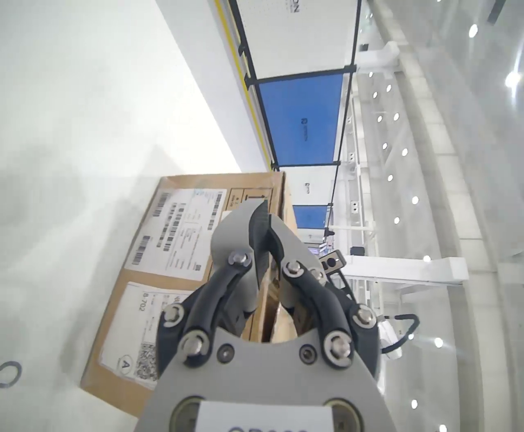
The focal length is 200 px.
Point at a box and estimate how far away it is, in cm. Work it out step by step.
Location: (168, 260)
Endpoints: (83, 388), (240, 173)
Apparent size = sqrt((240 - 83)^2 + (388 - 173)^2) = 266 px
Physical size ≈ 25.2 cm
Distance from the camera = focal length * physical size / apparent size = 200 * 25.2 / 266 = 18.9 cm
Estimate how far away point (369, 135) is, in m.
6.20
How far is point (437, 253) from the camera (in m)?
4.15
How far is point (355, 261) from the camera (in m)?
4.54
